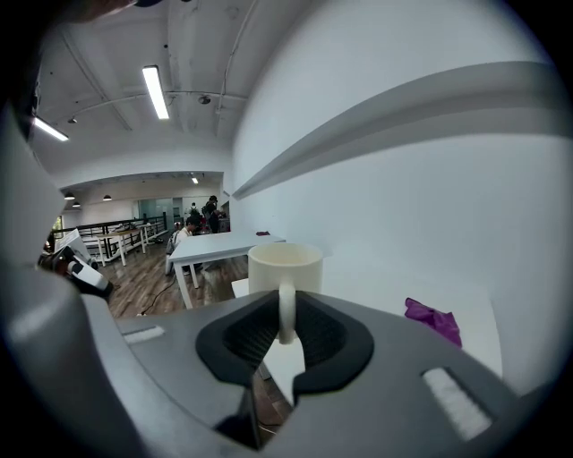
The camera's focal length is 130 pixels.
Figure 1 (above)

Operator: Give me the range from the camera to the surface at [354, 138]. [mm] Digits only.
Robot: 600
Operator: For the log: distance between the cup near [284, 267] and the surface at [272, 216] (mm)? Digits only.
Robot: 1414
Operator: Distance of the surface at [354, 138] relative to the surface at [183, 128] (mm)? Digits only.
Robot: 3843
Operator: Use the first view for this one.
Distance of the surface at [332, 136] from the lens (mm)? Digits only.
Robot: 671
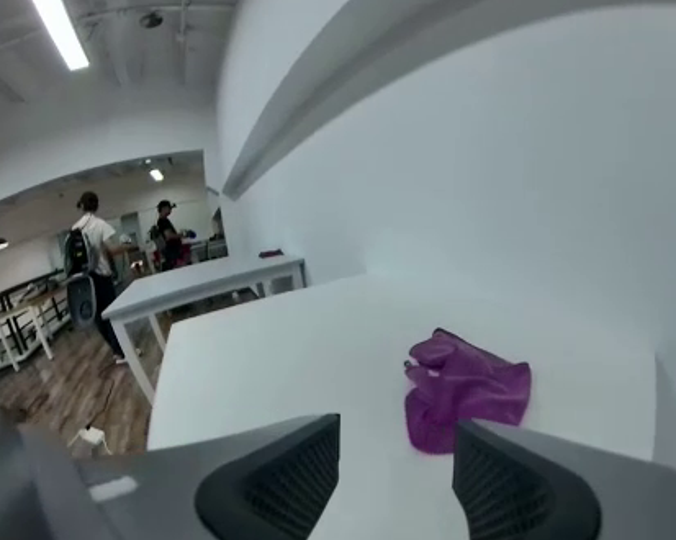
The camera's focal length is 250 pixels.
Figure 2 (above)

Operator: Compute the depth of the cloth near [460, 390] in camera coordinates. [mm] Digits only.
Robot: 197
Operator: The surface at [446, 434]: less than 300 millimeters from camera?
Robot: Yes.
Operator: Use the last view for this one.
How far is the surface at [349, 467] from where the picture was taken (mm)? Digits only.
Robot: 177
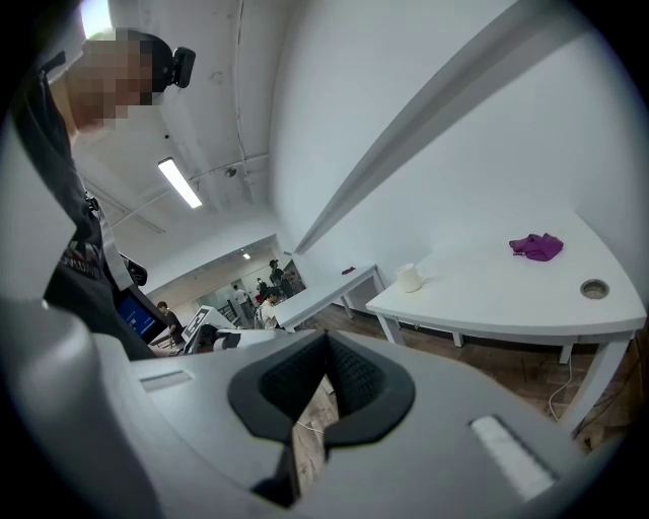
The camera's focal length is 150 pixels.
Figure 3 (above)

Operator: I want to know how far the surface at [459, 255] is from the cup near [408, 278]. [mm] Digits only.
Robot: 311
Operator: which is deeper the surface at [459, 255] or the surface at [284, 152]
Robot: surface at [284, 152]
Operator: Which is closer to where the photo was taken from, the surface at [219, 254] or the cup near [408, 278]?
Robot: cup near [408, 278]
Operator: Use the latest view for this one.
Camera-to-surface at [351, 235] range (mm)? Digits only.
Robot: 1555
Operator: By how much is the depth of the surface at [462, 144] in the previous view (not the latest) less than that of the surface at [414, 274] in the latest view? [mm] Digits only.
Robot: 99
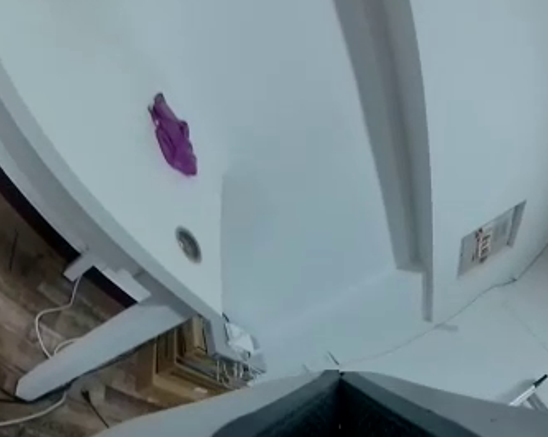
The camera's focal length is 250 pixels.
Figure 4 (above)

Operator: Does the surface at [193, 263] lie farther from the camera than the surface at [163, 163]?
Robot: No.
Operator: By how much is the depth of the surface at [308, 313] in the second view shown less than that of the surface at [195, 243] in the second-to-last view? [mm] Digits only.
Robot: 2344
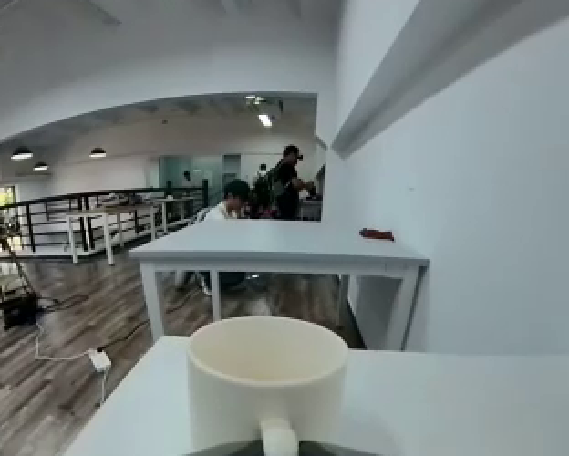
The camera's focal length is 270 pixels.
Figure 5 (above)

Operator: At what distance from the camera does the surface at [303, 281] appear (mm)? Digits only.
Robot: 2748
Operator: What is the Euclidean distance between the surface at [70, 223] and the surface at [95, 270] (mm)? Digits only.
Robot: 1049
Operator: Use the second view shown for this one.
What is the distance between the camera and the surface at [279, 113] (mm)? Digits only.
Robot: 1073
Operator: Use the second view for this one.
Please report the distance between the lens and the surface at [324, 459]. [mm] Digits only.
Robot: 80
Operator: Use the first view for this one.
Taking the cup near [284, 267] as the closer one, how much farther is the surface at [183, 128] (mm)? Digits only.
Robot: 2221
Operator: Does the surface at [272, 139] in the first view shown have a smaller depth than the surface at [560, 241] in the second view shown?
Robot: No.
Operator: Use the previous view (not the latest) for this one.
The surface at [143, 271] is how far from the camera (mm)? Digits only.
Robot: 347
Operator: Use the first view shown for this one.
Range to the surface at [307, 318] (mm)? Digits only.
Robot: 87
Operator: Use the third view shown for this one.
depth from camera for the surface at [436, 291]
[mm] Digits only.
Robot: 434
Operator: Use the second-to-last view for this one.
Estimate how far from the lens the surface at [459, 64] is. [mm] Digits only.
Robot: 629
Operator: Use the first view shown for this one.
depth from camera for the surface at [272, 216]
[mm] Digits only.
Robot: 1507
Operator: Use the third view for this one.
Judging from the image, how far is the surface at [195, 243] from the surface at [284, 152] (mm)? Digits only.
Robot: 2947
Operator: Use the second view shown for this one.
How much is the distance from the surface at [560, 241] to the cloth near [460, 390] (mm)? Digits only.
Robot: 294
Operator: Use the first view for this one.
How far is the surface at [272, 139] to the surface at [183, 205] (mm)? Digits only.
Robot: 4040
